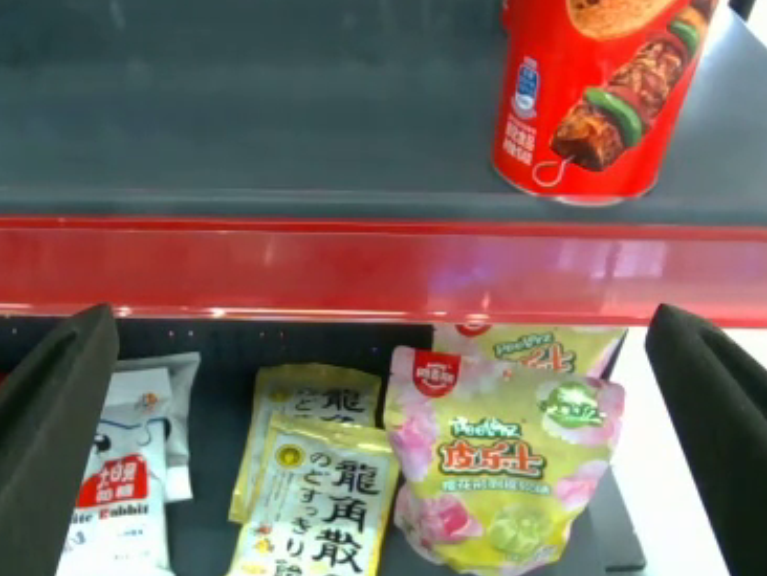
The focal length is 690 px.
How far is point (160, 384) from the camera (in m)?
0.693
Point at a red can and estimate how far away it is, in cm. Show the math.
Location: (608, 30)
Edge pixels: (506, 75), (685, 92)
Apparent size = √((685 - 506)² + (92 - 75)²) = 180 px
Physical size ≈ 6.1 cm
Depth = focal length · physical size / apparent size = 690 · 6.1 / 180 = 23.4 cm
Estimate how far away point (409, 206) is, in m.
0.259
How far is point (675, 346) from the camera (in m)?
0.115
